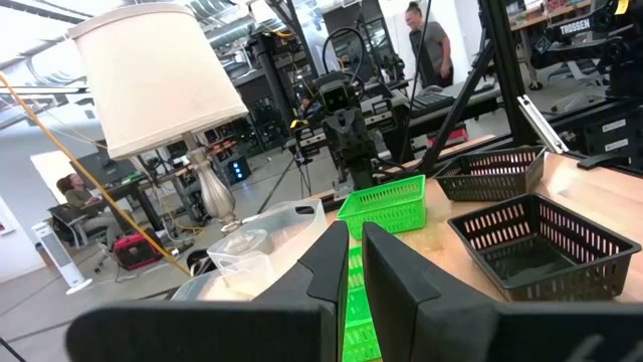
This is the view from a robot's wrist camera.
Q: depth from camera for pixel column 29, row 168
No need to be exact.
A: 4.4 m.
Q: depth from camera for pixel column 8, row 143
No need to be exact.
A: 4.3 m.
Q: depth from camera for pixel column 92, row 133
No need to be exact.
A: 4.5 m.
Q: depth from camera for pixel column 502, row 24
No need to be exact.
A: 0.7 m.
